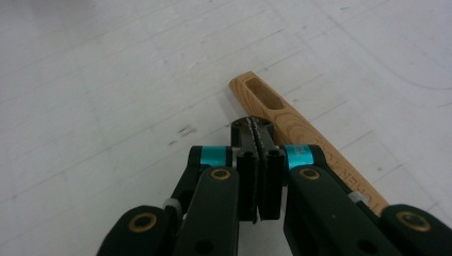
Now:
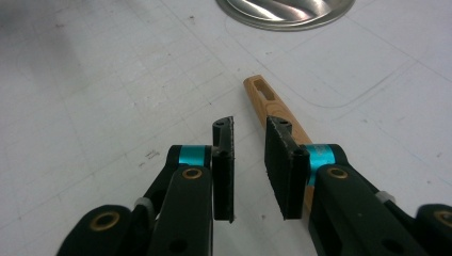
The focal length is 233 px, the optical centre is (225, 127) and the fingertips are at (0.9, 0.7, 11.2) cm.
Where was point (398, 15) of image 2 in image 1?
out of view
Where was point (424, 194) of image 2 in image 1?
out of view
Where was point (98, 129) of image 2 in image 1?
[117, 91]
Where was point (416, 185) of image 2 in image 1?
out of view
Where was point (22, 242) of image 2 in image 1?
[17, 230]
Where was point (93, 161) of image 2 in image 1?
[109, 132]
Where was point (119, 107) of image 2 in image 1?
[145, 64]
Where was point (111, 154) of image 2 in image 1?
[132, 125]
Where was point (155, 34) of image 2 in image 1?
out of view
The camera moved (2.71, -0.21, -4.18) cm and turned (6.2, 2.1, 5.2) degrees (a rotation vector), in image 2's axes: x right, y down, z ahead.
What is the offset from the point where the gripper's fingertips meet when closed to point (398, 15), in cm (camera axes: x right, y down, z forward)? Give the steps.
Match in image 1: out of view, so can't triangulate
Estimated depth ≈ 21.0 cm
Right of the camera ≈ 15.8 cm
Down from the camera ≈ -10.3 cm
Offset = (right, down, depth) − fingertips = (15.8, -10.3, 21.0) − (0.9, 0.7, 11.2) = (14.9, -11.0, 9.8) cm
Would closing now pinch that exact spot? no
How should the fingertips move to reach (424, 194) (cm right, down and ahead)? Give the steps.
Match in image 1: out of view, so can't triangulate
Estimated depth ≈ 13.7 cm
Right of the camera ≈ 11.9 cm
Down from the camera ≈ 4.0 cm
Offset = (right, down, depth) − fingertips = (11.9, 4.0, 13.7) − (0.9, 0.7, 11.2) = (11.0, 3.3, 2.5) cm
Would closing now pinch that exact spot? no
